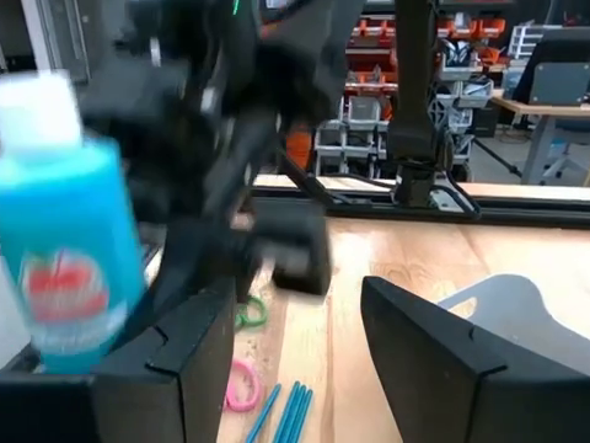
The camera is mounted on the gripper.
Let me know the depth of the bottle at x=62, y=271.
approx. 133mm
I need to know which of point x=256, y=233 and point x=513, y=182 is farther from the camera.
point x=513, y=182
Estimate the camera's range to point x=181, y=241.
approx. 173mm
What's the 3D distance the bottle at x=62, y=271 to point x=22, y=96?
approx. 60mm
